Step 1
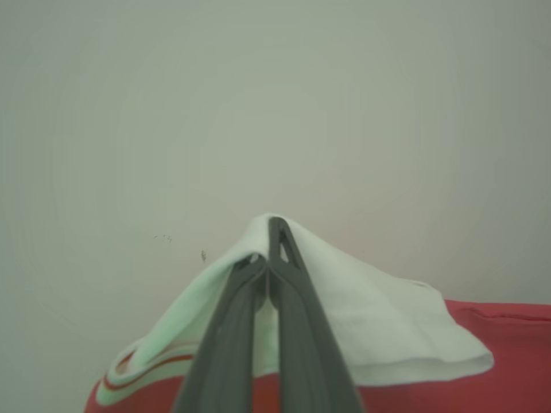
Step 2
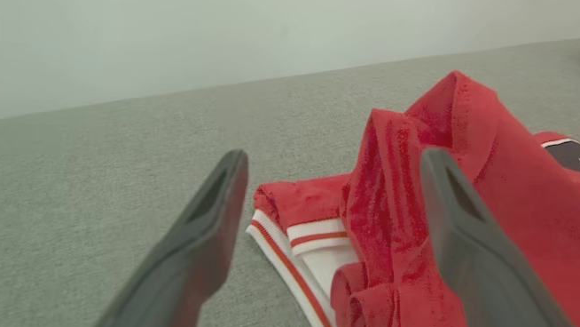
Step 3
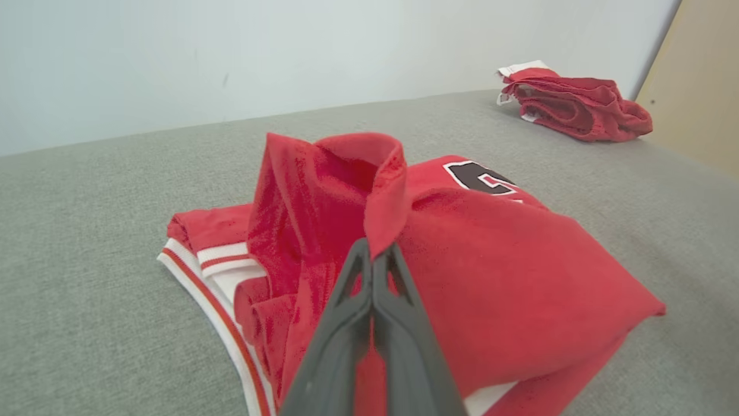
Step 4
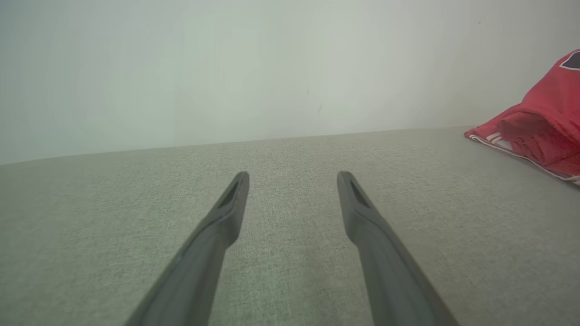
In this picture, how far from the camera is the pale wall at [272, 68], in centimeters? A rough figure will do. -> 44 centimetres
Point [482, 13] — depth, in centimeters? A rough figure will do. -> 48 centimetres
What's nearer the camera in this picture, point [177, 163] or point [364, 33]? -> point [177, 163]
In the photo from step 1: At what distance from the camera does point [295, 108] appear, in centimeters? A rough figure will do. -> 26 centimetres
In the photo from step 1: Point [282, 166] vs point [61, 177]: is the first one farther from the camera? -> yes
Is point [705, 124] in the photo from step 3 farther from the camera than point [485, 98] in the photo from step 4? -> yes
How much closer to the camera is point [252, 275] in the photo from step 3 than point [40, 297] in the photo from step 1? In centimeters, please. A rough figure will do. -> 3 centimetres
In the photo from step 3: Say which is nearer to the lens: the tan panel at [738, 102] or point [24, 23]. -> point [24, 23]
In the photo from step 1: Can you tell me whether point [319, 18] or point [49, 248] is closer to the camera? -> point [49, 248]
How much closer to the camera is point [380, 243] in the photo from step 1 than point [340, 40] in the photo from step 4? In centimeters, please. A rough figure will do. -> 12 centimetres
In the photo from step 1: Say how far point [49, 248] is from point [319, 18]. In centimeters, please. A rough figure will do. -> 33 centimetres
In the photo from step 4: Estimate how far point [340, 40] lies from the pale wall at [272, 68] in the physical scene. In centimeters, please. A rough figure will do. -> 15 centimetres
